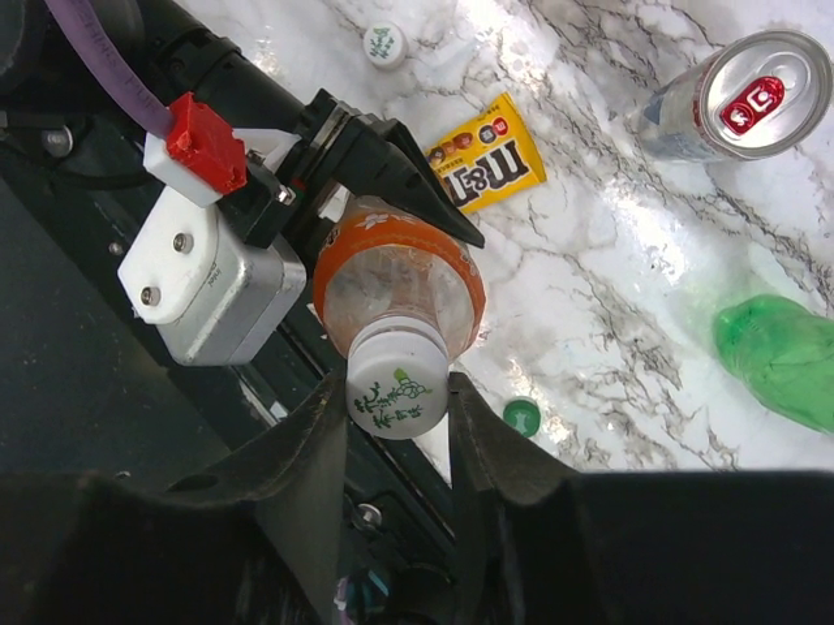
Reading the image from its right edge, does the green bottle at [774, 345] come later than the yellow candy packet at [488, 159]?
no
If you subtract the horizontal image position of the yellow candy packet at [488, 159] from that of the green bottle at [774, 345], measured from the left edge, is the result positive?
yes
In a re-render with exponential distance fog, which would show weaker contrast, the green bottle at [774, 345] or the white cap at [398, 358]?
the green bottle
